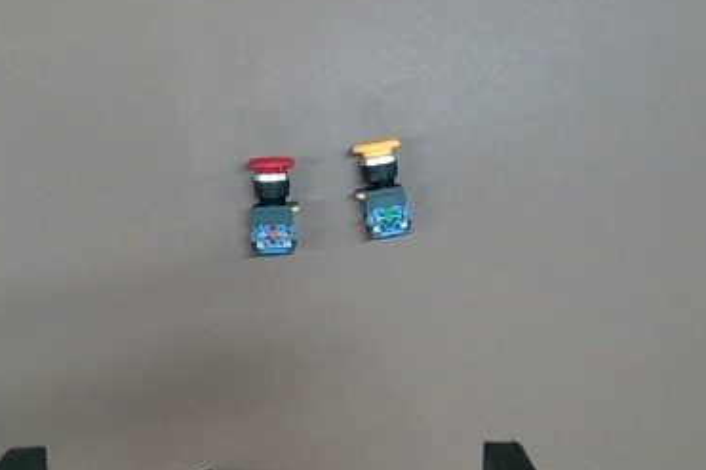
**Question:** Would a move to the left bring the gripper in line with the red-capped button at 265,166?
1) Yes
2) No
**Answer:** 1

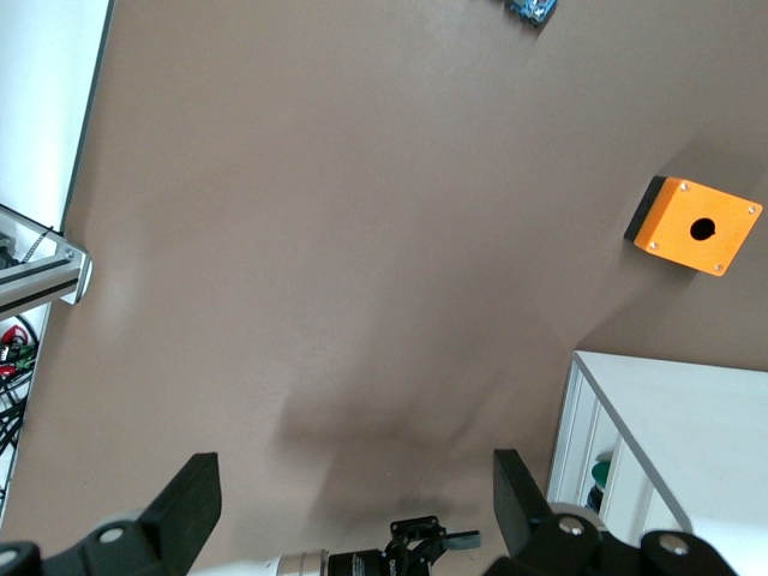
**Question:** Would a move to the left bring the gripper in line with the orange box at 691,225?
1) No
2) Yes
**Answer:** 1

